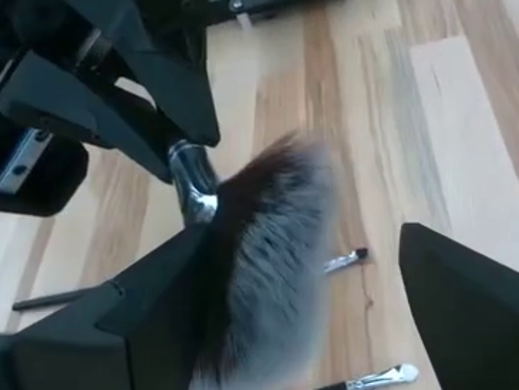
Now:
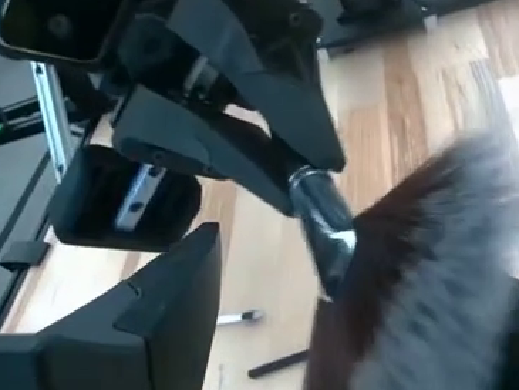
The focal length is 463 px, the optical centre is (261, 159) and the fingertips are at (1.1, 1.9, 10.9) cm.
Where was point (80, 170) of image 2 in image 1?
out of view
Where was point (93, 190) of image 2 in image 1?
out of view
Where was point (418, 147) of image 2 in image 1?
[332, 111]
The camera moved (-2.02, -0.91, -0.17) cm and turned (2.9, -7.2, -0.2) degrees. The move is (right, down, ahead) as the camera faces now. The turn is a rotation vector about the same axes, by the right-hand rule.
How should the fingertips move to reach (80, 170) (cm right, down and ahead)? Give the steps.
Match in image 1: out of view, so can't triangulate
Depth ≈ 19.9 cm
Right of the camera = (x - centre x) · depth / focal length = (80 - 261) · 19.9 / 463 = -7.8 cm
Down from the camera = (y - centre y) · depth / focal length = (170 - 159) · 19.9 / 463 = 0.5 cm
From the fingertips = (right, down, depth) - fingertips = (-7.8, 0.5, 19.9) - (1.1, 1.9, 10.9) = (-8.9, -1.4, 9.0) cm
Between the fingers? no
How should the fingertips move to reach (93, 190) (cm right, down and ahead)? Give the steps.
Match in image 1: out of view, so can't triangulate
Depth ≈ 19.9 cm
Right of the camera = (x - centre x) · depth / focal length = (93 - 261) · 19.9 / 463 = -7.2 cm
Down from the camera = (y - centre y) · depth / focal length = (190 - 159) · 19.9 / 463 = 1.3 cm
From the fingertips = (right, down, depth) - fingertips = (-7.2, 1.3, 19.9) - (1.1, 1.9, 10.9) = (-8.3, -0.6, 9.0) cm
Between the fingers? no
